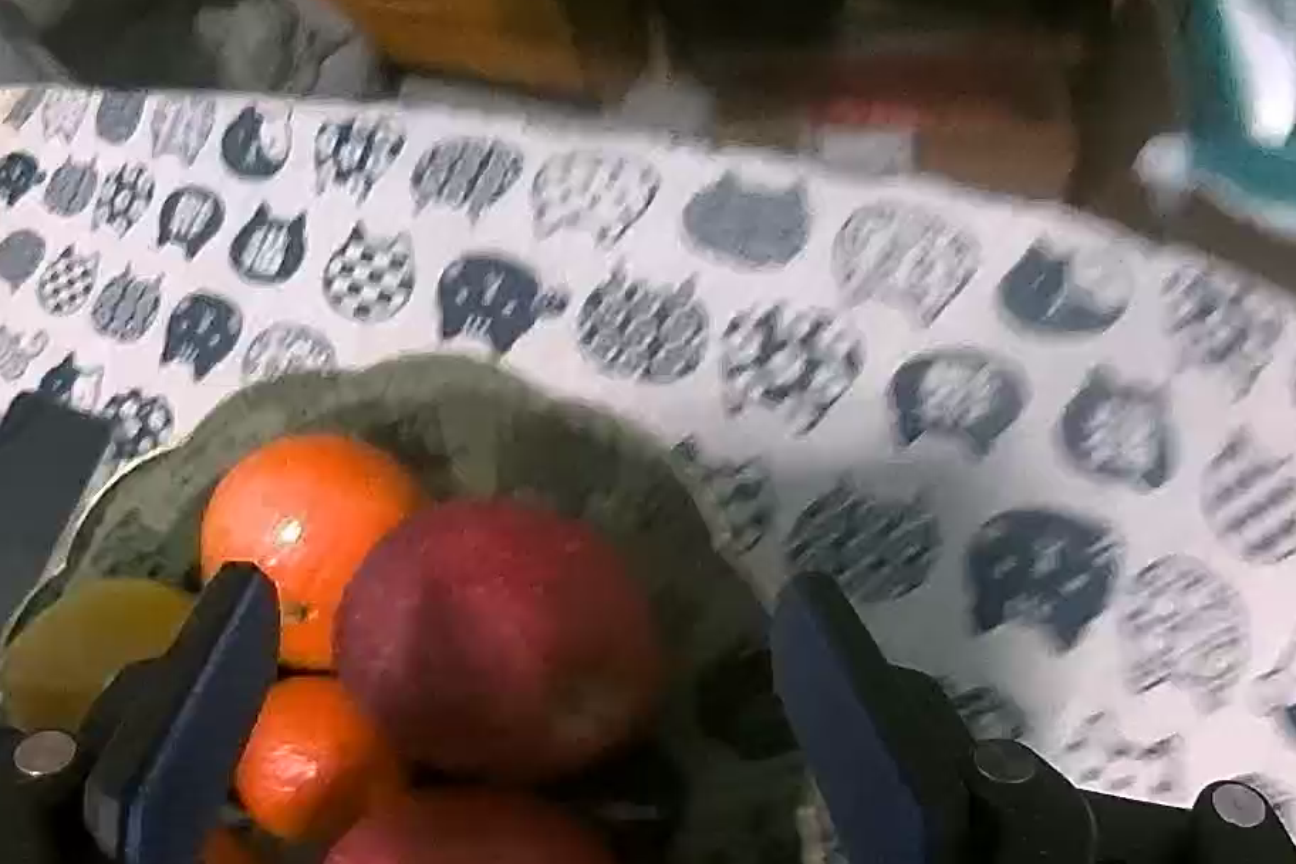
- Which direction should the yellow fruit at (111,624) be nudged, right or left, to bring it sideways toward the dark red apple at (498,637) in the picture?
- Right.
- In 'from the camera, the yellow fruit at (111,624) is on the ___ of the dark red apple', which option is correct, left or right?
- Left.
